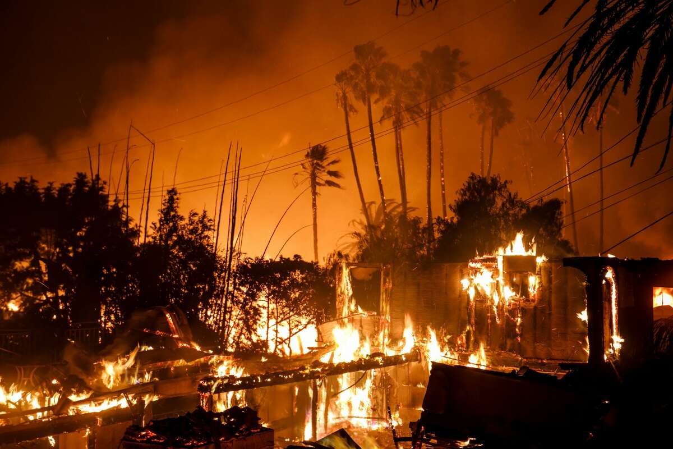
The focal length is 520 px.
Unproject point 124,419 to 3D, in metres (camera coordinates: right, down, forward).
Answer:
(-4.11, 3.78, 10.15)

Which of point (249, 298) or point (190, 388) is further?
point (249, 298)

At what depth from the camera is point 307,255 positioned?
42.2 metres

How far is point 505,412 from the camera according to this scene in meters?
6.94

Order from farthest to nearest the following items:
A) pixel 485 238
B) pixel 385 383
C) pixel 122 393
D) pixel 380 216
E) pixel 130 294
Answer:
pixel 380 216 > pixel 485 238 > pixel 130 294 > pixel 385 383 > pixel 122 393

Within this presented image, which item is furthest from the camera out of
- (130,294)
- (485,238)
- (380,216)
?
(380,216)

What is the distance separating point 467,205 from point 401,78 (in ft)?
47.1

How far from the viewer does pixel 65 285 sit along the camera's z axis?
19.3m

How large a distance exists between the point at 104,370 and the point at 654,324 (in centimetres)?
1310

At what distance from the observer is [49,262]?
1958 cm

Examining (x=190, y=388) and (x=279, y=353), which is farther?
(x=279, y=353)

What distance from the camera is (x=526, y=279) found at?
17406 millimetres

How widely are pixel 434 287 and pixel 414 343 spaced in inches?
103

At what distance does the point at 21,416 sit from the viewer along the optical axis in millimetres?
9812

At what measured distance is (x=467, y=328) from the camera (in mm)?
18328

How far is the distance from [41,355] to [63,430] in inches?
287

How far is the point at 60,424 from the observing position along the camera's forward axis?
358 inches

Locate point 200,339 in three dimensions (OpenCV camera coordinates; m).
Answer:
(-5.10, 4.32, 19.62)

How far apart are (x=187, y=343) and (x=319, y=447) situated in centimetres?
942

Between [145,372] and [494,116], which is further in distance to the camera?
[494,116]

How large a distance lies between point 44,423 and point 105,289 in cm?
1101

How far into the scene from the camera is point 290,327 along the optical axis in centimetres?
2178

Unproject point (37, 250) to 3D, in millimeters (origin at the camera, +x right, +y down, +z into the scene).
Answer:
(-11565, 1008, 20219)
